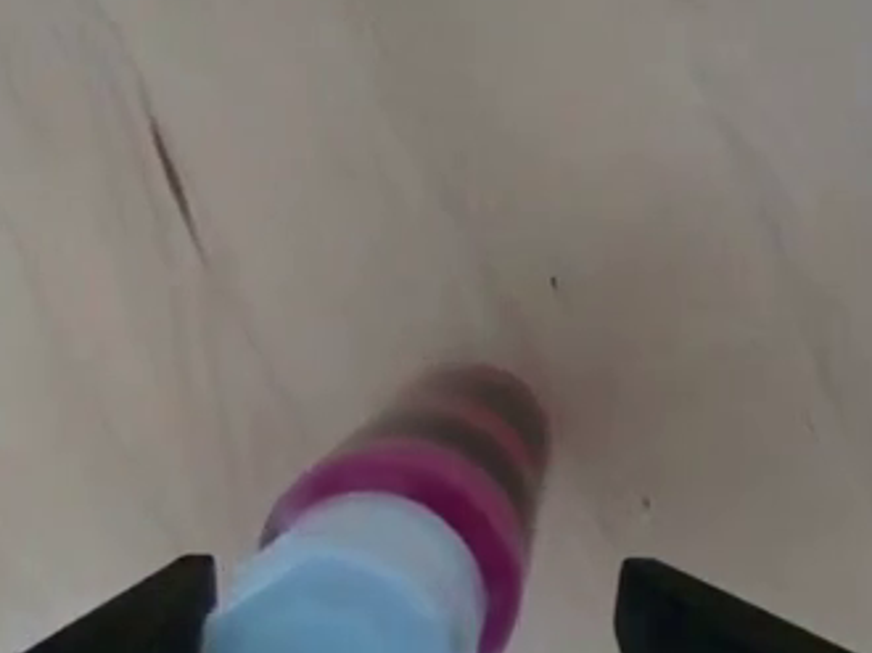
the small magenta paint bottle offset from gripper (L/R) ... Left by 0.9 cm.
